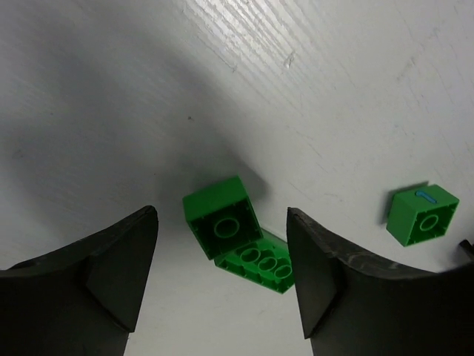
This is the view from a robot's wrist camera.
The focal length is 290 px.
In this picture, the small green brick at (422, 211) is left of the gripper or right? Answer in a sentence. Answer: Measured against the claw, the small green brick at (422, 211) lies right.
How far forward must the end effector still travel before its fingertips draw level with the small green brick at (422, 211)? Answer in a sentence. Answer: To be level with the small green brick at (422, 211), the gripper must still advance 1.5 cm.
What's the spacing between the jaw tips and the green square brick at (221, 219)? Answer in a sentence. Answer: The straight-line distance between the gripper tips and the green square brick at (221, 219) is 0.8 cm.
